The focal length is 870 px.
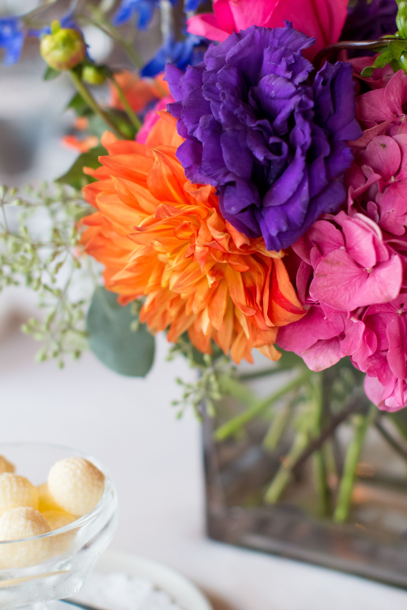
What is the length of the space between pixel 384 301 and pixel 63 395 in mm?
355

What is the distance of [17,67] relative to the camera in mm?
1062

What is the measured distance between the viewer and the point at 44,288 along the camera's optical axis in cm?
44

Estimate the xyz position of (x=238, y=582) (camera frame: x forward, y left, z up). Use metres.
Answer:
(0.48, -0.02, -0.15)

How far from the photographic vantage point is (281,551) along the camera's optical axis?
0.49m

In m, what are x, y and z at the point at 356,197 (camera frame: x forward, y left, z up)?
(0.35, -0.06, 0.04)

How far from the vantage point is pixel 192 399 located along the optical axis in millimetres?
447

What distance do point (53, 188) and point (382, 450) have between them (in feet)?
0.79

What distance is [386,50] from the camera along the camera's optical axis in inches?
13.8

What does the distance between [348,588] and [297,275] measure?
0.66 feet

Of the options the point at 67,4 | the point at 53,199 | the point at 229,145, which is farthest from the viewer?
the point at 67,4

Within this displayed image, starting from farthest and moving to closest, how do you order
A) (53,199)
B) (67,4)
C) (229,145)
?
(67,4), (53,199), (229,145)

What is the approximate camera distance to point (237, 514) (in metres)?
0.50

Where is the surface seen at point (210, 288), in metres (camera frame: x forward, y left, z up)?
(0.35, 0.00, 0.01)

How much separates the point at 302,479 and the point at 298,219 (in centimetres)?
22

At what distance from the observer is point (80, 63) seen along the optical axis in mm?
419

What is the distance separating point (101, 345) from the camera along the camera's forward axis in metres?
0.46

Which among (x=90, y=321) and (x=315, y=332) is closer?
(x=315, y=332)

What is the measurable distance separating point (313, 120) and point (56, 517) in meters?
0.21

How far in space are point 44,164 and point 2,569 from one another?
702 mm

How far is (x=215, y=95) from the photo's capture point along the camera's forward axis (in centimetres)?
33

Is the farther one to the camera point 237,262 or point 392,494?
point 392,494
